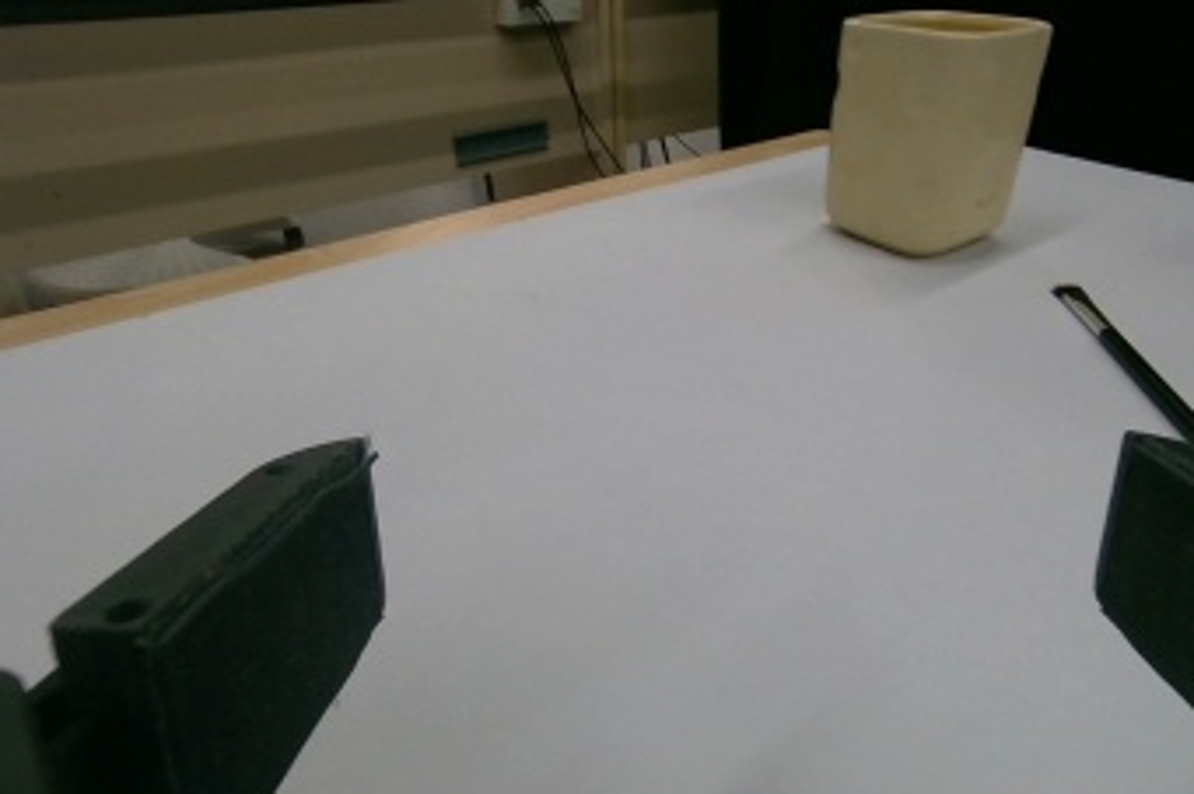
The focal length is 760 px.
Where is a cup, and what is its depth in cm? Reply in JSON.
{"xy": [940, 68], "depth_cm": 34.7}
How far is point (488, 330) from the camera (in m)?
0.34
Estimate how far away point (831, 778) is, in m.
0.16
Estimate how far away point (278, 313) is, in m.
0.35
